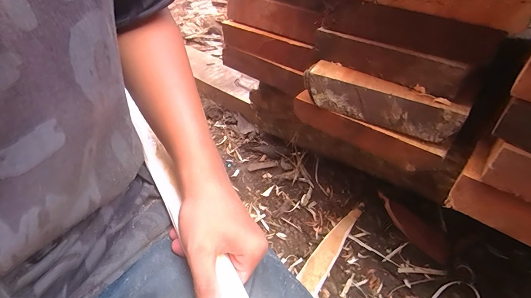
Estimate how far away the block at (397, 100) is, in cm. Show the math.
Opposite edges: (303, 76), (461, 128)
Real size ≈ 20.9 cm
Apparent size = sqrt((461 - 303)^2 + (128 - 76)^2) = 166 px
Focal length ≈ 280 px
Distance from the camera = focal length * real size / apparent size = 280 * 20.9 / 166 = 35.3 cm
